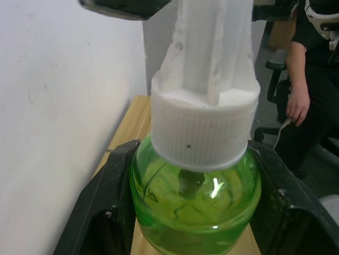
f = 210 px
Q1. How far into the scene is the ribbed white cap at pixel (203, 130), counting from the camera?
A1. 5.5 cm

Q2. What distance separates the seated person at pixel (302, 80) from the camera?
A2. 85.8 cm

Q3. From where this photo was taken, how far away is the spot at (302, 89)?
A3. 85.3 cm

